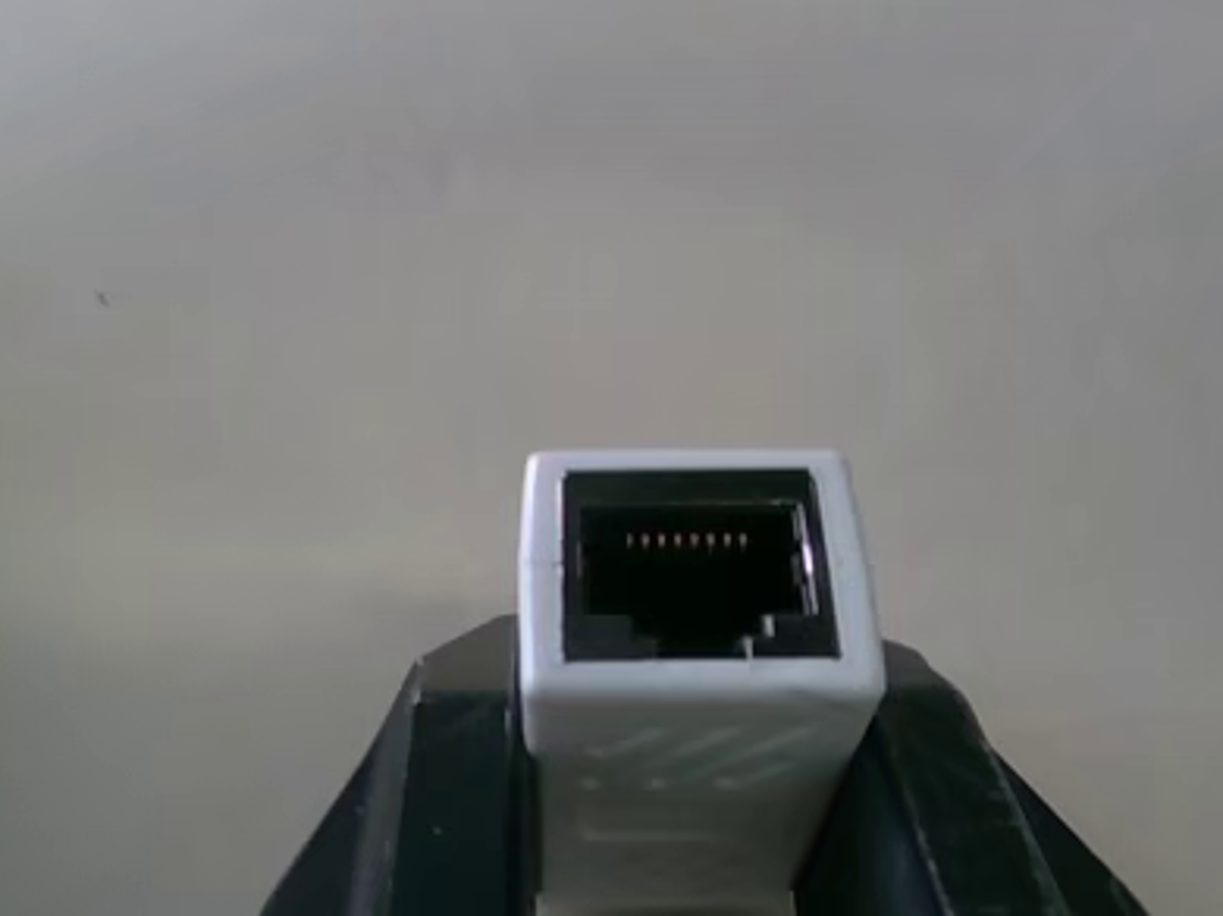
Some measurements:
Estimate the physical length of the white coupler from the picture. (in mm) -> Roughly 32 mm
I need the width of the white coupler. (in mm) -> Roughly 21 mm
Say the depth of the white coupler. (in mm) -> Roughly 82 mm
